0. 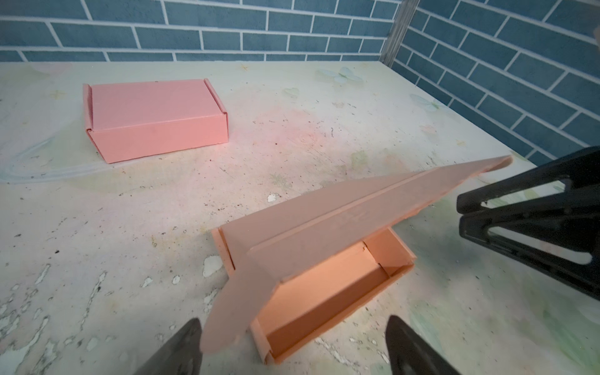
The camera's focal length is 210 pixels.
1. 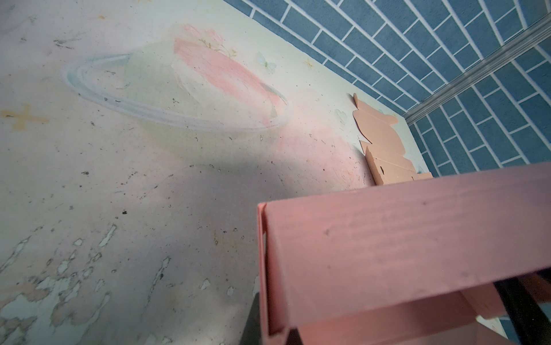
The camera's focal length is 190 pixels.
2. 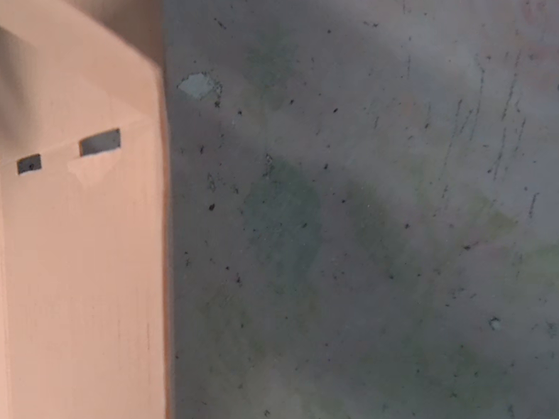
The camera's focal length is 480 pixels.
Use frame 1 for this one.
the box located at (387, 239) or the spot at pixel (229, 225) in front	The box located at (387, 239).
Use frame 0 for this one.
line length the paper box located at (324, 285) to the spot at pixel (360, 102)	0.42 m.
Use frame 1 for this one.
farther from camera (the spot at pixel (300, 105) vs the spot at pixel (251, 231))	The spot at pixel (300, 105).
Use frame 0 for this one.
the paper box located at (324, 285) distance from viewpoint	0.21 m.
